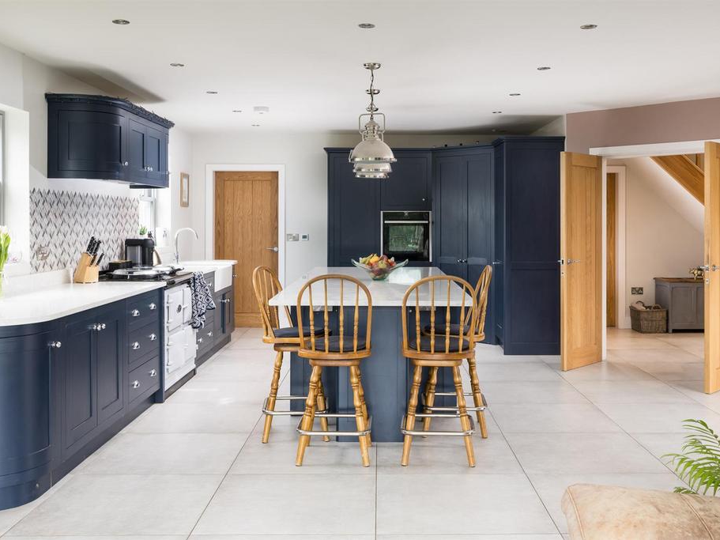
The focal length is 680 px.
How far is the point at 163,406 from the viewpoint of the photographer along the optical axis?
16.3 feet

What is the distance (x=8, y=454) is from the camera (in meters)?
3.08

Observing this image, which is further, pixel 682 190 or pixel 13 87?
pixel 682 190

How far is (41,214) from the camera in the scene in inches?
187

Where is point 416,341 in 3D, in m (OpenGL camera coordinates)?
(0.31, -0.40, -3.74)

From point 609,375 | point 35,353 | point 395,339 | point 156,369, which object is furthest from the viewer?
point 609,375

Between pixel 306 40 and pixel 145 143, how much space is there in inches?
76.7

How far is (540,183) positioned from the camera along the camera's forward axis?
691cm

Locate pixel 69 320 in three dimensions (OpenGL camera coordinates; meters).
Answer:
(-1.46, -0.25, -3.47)

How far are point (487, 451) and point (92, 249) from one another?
327 cm

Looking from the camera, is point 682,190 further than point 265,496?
Yes

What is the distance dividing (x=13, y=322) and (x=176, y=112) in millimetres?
4294

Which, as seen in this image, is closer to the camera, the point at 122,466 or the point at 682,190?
the point at 122,466

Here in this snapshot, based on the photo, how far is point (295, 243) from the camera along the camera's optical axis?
28.0 feet

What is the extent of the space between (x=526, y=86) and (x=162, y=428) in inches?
150

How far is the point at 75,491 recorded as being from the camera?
3.33 m

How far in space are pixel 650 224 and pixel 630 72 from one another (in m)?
4.13

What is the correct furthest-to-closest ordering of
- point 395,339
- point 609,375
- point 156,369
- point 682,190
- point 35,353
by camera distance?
point 682,190 > point 609,375 > point 156,369 > point 395,339 > point 35,353

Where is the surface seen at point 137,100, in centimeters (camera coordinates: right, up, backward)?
(-200, 153, -620)

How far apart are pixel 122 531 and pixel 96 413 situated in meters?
1.13

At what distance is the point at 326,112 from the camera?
689 centimetres

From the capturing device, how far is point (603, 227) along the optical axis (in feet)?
21.6

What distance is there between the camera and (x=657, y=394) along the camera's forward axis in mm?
5203
